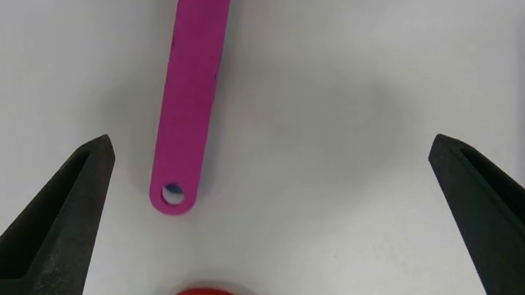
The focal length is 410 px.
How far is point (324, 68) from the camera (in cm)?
17.2
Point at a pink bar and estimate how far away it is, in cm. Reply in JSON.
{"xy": [190, 104], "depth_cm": 15.9}
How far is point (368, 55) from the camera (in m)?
0.170
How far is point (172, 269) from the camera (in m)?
0.186
